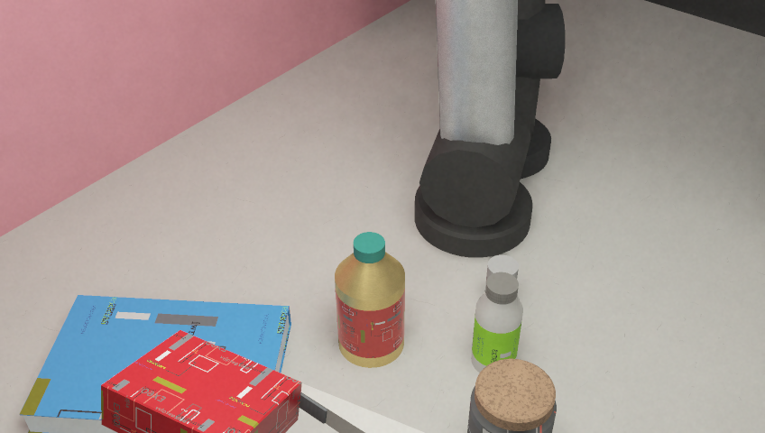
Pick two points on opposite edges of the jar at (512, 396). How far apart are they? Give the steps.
True size ≈ 6.8 cm
Edges: (471, 396), (555, 396)
Size in pixels = 555 - 471 = 84 px
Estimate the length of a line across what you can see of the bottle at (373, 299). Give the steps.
True size ≈ 6.6 cm
Edges: (336, 299), (404, 299)
Size in pixels = 404 - 336 = 68 px
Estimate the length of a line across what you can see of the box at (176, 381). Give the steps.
True size ≈ 10.5 cm
Edges: (106, 381), (299, 381)
Size in pixels = 299 - 106 = 193 px
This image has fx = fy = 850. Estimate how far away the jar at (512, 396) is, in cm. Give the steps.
Distance = focal length × true size / size in pixels = 850 × 6.8 / 84 = 68.8 cm
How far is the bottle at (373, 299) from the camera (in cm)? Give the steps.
Distance = focal length × true size / size in pixels = 850 × 6.6 / 68 = 82.5 cm
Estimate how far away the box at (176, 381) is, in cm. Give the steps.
Distance = focal length × true size / size in pixels = 850 × 10.5 / 193 = 46.2 cm
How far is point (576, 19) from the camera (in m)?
1.424
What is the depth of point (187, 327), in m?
0.861
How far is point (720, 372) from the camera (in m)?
0.850
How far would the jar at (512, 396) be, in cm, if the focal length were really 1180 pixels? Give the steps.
Distance = focal length × true size / size in pixels = 1180 × 6.8 / 84 = 95.5 cm
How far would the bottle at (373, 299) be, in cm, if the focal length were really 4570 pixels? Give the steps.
Distance = focal length × true size / size in pixels = 4570 × 6.6 / 68 = 443.6 cm
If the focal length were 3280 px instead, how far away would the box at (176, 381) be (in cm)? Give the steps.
Distance = focal length × true size / size in pixels = 3280 × 10.5 / 193 = 178.4 cm
